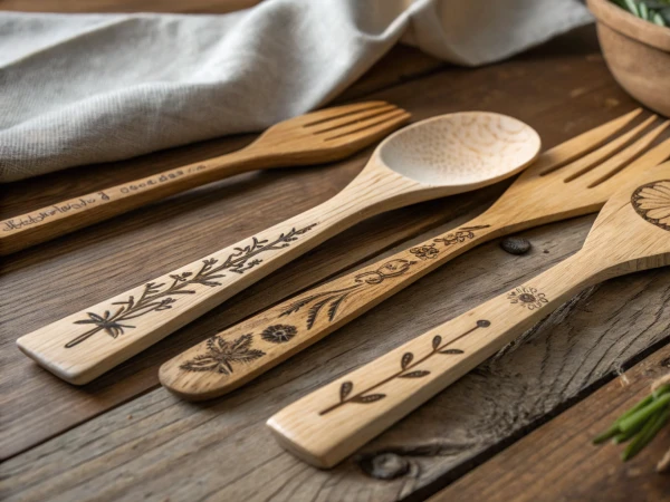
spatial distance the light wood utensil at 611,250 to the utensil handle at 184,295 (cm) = 20.1
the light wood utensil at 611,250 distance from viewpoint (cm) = 57.8
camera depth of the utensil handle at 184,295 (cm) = 53.8
